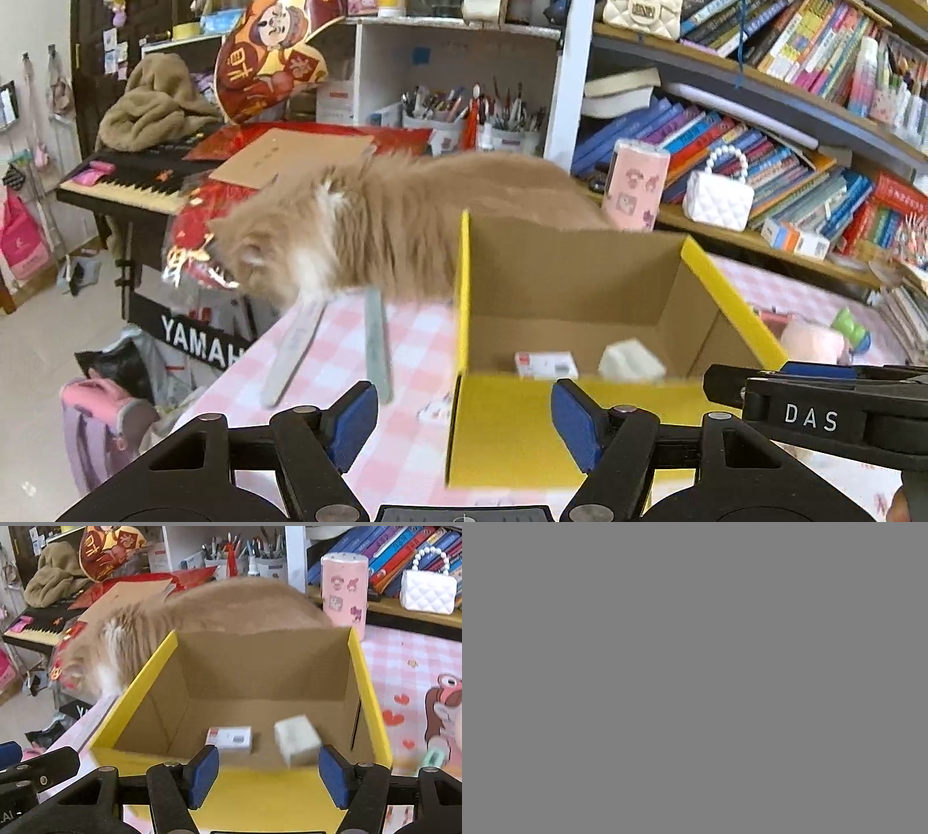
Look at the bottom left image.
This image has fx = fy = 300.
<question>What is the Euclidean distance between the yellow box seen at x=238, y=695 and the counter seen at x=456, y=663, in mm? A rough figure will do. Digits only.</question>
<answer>409</answer>
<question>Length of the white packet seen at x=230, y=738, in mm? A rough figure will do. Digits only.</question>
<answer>58</answer>
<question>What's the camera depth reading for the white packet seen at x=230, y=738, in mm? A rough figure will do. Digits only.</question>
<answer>356</answer>
